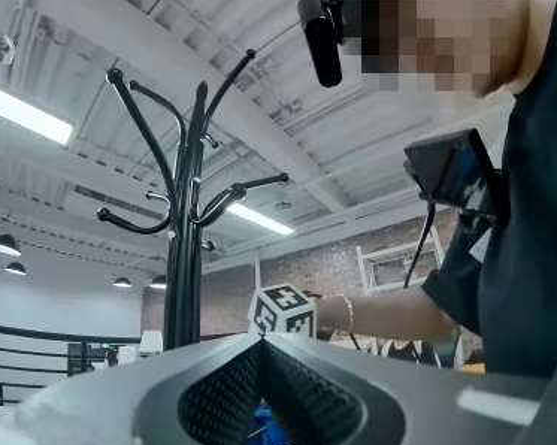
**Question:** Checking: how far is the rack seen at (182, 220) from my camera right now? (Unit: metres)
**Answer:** 0.325

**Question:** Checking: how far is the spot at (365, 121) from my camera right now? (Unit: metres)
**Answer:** 2.219

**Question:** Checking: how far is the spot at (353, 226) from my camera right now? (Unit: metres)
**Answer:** 3.645

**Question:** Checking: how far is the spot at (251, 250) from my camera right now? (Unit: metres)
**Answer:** 4.648

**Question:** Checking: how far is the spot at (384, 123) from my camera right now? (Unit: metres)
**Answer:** 2.248

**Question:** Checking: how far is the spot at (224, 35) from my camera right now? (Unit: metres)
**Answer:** 1.288

